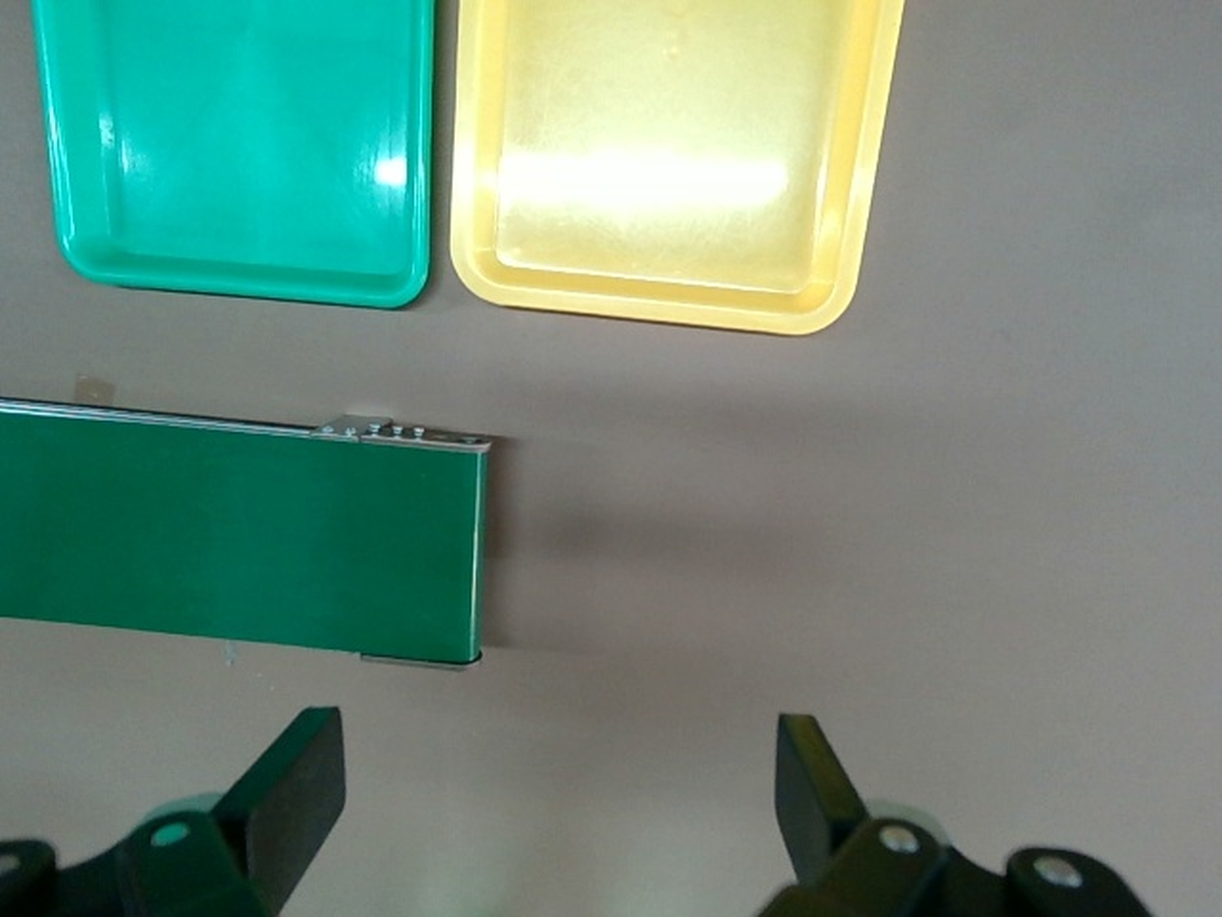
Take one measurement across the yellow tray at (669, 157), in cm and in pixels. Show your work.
True size ~ 26.6 cm
Edges: (454, 152), (872, 168)
Size in the image = sqrt((872 - 454)**2 + (168 - 152)**2) = 418 px
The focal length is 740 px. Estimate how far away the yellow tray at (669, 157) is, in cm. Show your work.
Distance = focal length * true size / size in the image = 740 * 26.6 / 418 = 47.1 cm
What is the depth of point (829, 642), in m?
0.57
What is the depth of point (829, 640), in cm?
56.8
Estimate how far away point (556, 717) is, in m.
0.59
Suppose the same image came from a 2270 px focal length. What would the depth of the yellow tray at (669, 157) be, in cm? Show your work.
Distance = focal length * true size / size in the image = 2270 * 26.6 / 418 = 144.5 cm
